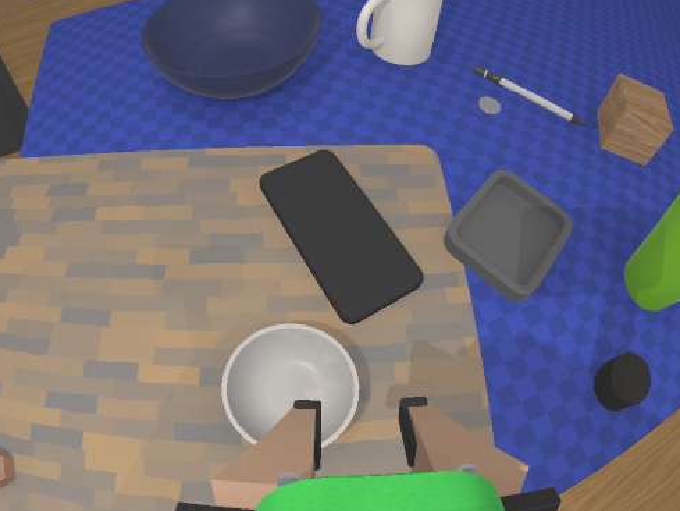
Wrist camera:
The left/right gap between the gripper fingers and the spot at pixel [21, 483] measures 22.1 cm left.
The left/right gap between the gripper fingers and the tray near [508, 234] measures 13.9 cm right.
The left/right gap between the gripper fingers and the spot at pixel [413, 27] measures 7.8 cm right.
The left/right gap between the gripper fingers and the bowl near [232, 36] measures 11.5 cm left.
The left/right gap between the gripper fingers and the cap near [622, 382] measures 20.3 cm right.
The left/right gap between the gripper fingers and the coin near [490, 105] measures 15.9 cm right.
